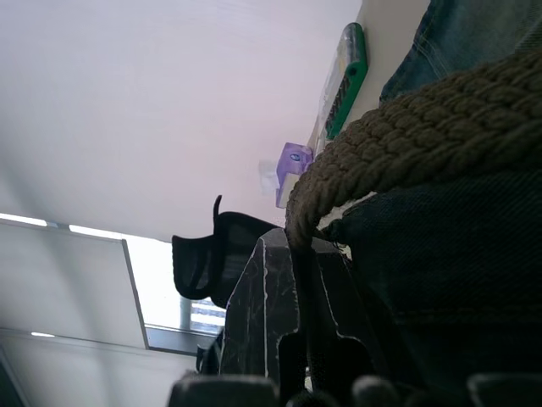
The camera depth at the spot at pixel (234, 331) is 60 millimeters.
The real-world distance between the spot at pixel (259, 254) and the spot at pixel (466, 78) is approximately 58 millimeters.
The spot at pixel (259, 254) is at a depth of 74 millimeters.
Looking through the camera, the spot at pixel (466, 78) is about 69 millimeters away.
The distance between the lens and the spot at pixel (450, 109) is 65 millimeters.
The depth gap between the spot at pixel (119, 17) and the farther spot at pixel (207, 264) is 260 millimeters.
